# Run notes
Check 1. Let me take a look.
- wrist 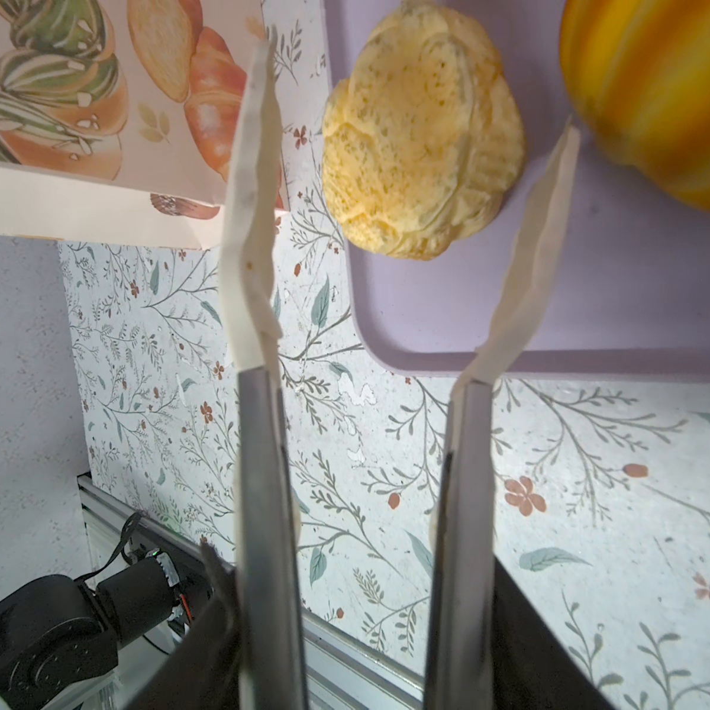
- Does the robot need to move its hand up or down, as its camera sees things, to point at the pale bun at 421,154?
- Up.
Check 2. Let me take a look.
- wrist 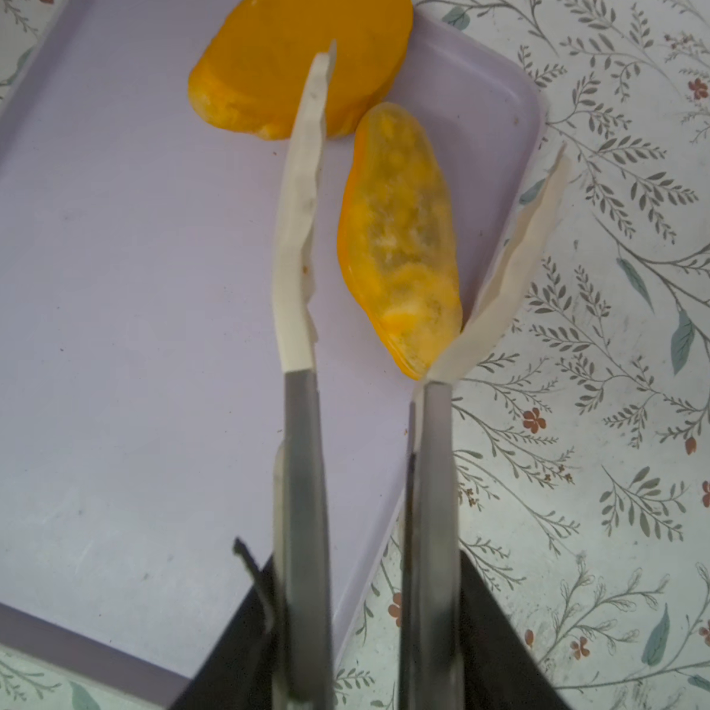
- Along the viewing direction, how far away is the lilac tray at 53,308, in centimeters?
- 21.0 cm.
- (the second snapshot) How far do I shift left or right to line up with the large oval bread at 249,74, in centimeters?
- Left 5.0 cm.
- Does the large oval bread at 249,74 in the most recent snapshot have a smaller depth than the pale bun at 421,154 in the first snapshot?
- No.
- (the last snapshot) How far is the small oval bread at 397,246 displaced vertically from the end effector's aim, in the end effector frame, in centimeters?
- Up 4.0 cm.
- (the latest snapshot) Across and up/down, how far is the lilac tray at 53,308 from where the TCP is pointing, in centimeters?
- Left 16.6 cm and up 1.0 cm.
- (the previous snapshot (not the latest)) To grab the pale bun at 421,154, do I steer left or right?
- Right.
